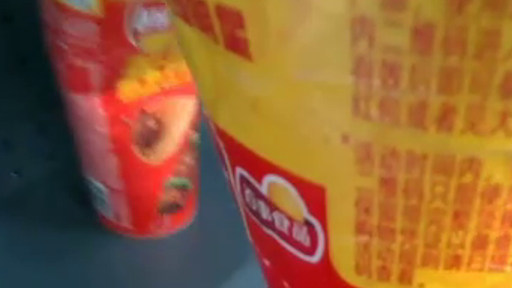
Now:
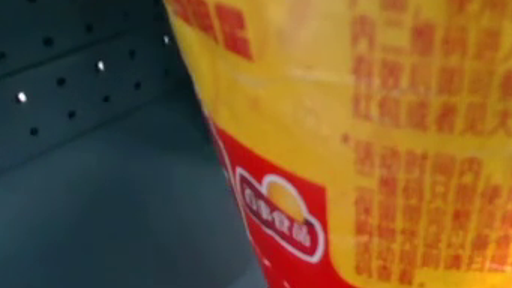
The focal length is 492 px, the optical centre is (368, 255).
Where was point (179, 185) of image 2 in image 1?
[93, 253]
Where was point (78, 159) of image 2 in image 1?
out of view
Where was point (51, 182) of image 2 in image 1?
out of view
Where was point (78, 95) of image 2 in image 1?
out of view
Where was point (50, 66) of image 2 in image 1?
out of view
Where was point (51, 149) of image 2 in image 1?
out of view
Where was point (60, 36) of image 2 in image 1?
out of view
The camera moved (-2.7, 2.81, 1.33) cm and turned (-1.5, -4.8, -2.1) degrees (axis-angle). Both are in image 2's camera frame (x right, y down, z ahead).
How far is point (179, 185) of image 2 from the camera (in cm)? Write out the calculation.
Same point in image 1: (93, 253)
Lens distortion: small
With the camera's turn undone = (93, 253) rotated by (1.5, 4.8, 2.1) degrees = (145, 232)
Disparity in y = 232 - 185 = 47 px
Pixels from centre = 232 - 255 = -23 px
Depth = (focal length * move down - pixels from centre * move ahead) / disparity = (492 * 2.81 - (-23) * 1.33) / 47 = (1382.52 - (-30.59)) / 47 = 1413.11 / 47 = 30.1 cm
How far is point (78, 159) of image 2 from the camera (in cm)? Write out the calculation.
Same point in image 1: out of view, so can't triangulate
Depth by eye: about 28.9 cm
